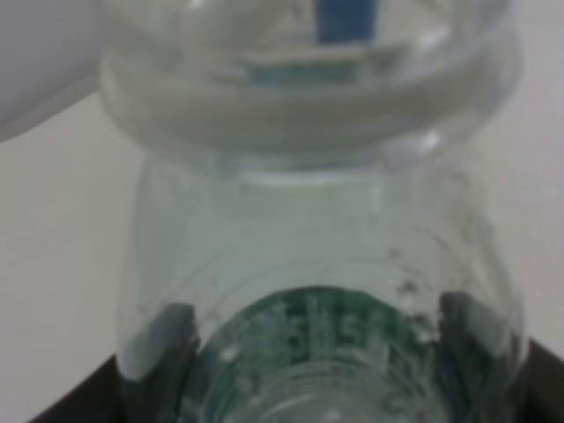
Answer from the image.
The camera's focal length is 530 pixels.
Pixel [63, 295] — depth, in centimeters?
It's about 19.6 cm away.

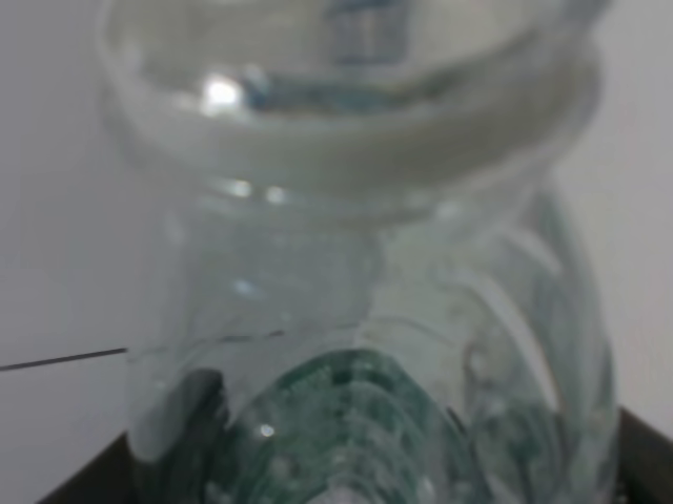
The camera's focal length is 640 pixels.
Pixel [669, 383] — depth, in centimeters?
It's about 18.0 cm away.

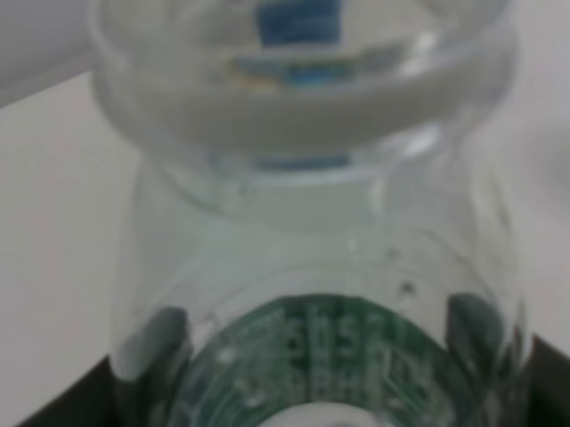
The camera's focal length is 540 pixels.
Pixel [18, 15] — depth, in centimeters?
It's about 31.1 cm away.

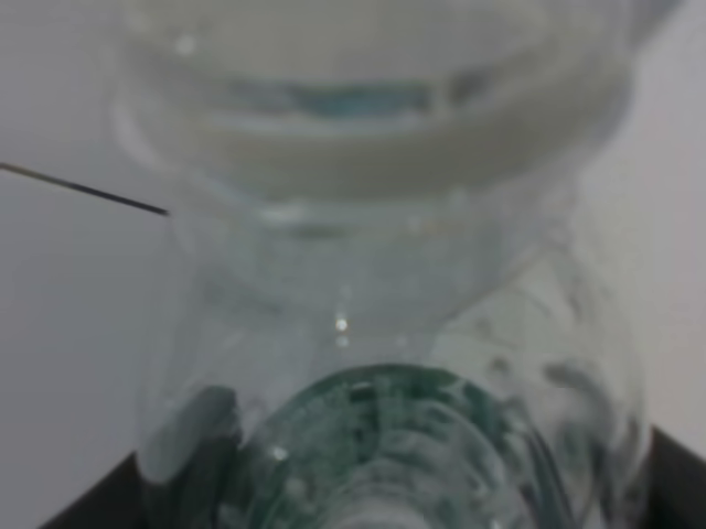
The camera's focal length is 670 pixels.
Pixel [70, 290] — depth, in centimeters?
It's about 33.4 cm away.

